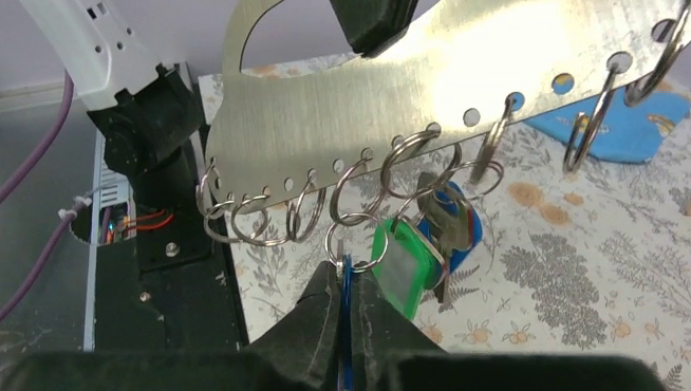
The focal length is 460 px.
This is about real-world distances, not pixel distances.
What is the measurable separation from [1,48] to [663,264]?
0.86 meters

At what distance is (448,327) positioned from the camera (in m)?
0.41

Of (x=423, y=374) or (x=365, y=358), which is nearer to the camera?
(x=423, y=374)

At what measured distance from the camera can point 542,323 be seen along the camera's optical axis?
16.11 inches

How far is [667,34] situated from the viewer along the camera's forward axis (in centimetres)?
8.2

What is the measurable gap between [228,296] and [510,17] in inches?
15.14

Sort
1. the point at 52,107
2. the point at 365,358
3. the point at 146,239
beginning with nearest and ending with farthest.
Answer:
the point at 365,358
the point at 146,239
the point at 52,107

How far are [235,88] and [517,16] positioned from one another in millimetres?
95

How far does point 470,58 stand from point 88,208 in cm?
51.9

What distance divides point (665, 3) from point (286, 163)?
97mm

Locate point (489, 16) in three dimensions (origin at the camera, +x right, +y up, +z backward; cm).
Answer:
(3.2, 4.0, -10.2)

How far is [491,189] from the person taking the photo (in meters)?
0.52

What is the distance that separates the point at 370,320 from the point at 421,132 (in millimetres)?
46

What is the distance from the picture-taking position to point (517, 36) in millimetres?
98

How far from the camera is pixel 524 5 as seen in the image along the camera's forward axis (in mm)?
98

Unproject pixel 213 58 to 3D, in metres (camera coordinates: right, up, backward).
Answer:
(-0.211, 0.219, -0.744)

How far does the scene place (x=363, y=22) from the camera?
11.9 cm

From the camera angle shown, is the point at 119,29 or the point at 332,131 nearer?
the point at 332,131

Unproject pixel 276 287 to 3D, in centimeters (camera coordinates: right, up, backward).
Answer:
(-6.7, -8.9, -43.8)

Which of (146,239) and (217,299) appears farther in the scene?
(146,239)

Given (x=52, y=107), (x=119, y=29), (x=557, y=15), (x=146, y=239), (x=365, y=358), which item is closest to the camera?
(x=365, y=358)

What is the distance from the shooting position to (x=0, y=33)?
2.053ft

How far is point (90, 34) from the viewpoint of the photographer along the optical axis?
364 mm
